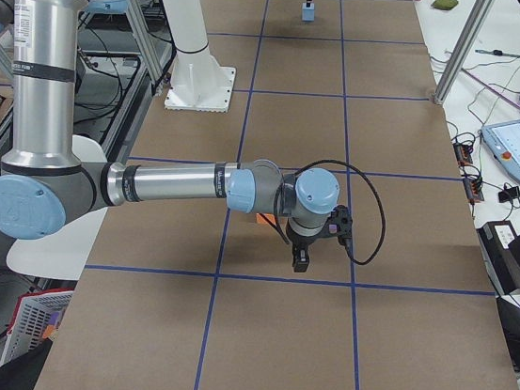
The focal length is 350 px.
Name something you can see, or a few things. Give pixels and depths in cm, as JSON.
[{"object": "white perforated basket", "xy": [34, 310], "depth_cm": 164.2}, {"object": "aluminium frame post", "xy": [479, 24], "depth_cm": 113.5}, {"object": "white labelled black box", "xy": [496, 239], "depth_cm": 113.2}, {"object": "green bean bag", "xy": [444, 2], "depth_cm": 203.5}]
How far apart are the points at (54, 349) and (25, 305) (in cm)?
92.6
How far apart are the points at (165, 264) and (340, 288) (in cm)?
52.3
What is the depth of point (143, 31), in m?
1.260
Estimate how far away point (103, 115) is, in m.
2.386
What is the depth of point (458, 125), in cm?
150.6
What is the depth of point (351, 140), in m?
1.321
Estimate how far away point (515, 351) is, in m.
0.975
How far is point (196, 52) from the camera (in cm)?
127.1
